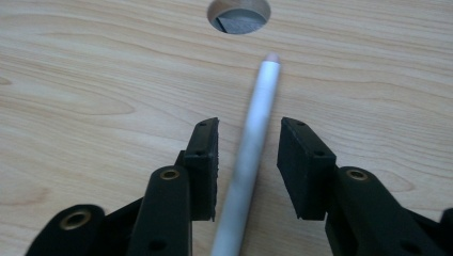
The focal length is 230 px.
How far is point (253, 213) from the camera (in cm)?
11.8
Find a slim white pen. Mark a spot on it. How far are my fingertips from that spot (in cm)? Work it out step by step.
Where the fingertips would meet: at (244, 141), depth ≈ 11.2 cm
Slim white pen: at (236, 205), depth ≈ 11.1 cm
Ahead = object depth - fingertip depth = 11.1 - 11.2 = -0.1 cm
Right of the fingertips ≈ -0.4 cm
Down from the fingertips ≈ 3.1 cm
Straight-line distance = sqrt(ahead^2 + right^2 + down^2) = sqrt((-0.1)^2 + (-0.4)^2 + 3.1^2) = 3.1 cm
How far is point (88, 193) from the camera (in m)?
0.128
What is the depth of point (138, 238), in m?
0.048
